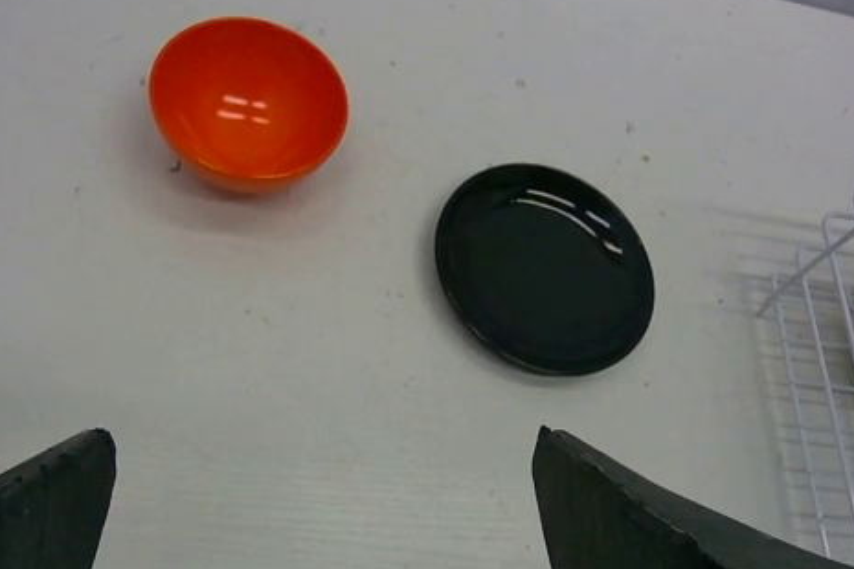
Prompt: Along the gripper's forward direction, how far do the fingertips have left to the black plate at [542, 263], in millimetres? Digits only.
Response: 272

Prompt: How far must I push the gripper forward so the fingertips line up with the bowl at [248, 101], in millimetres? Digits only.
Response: 328

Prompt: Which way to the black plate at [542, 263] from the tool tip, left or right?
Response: right

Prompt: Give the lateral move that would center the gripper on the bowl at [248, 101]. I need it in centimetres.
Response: left 5.5

